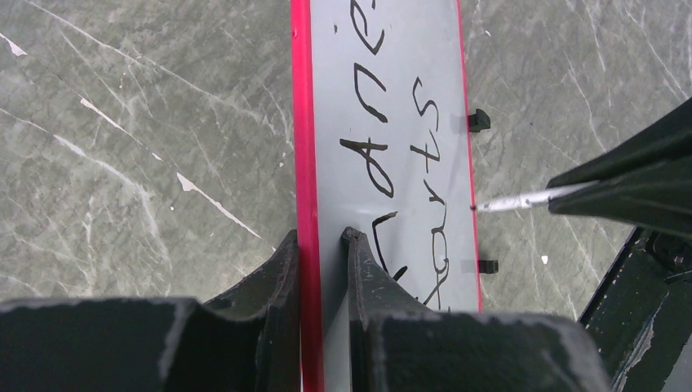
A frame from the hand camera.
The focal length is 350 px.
depth reading for the surface at (x=419, y=120) = 226 mm
the surface at (x=36, y=168) or the surface at (x=680, y=259) farther away = The surface at (x=680, y=259)
the surface at (x=211, y=55) distance to camera = 349 mm
depth at the surface at (x=496, y=42) = 402 mm
viewer distance to the surface at (x=96, y=256) = 317 mm
